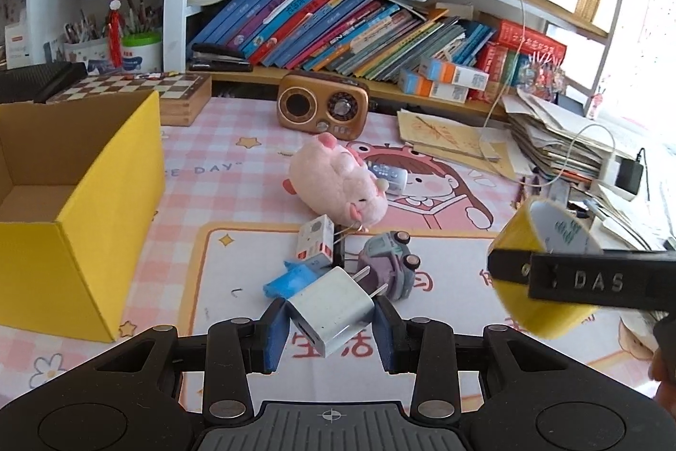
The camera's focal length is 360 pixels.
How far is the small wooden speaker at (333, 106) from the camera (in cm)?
54.0
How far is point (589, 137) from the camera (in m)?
0.533
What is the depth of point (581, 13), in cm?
58.4
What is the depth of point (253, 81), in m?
0.635
